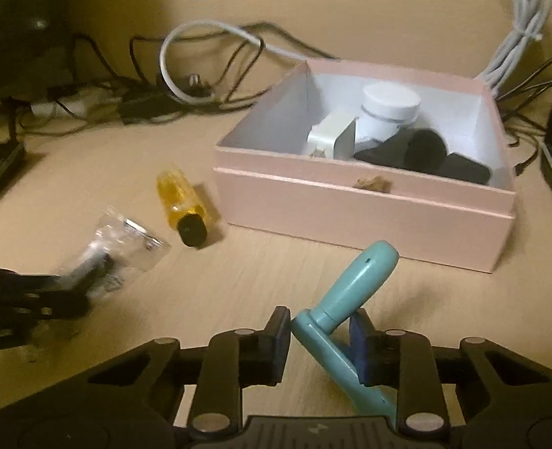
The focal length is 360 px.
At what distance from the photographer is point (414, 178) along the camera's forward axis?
0.649ft

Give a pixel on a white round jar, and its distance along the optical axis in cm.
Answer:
[390,106], 29.5 cm

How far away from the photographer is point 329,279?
236 millimetres

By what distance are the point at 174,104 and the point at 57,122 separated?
0.829ft

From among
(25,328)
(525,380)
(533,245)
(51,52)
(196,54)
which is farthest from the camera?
(196,54)

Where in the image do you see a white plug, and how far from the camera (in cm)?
(332, 135), 25.6 cm

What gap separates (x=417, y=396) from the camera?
0.061 meters

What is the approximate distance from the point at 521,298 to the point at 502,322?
2.7 cm

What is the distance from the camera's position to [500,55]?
0.984 ft

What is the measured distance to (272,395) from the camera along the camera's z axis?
0.600 ft

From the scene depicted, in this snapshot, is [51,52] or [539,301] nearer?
[539,301]

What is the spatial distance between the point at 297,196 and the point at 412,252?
0.085 metres

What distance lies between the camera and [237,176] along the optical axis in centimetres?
24.6

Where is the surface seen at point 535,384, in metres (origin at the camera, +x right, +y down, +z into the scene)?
(0.053, 0.034, 0.056)

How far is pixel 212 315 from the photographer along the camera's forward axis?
22.6 centimetres

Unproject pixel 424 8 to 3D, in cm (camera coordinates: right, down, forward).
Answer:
(15.7, -24.2, 32.7)

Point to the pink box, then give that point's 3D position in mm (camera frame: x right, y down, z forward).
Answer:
(361,203), at (53, -13, 221)

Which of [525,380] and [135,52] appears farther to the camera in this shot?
[135,52]

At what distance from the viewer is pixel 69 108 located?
1.700 feet

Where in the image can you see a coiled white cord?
(524,23)

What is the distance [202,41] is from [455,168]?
37.5 cm
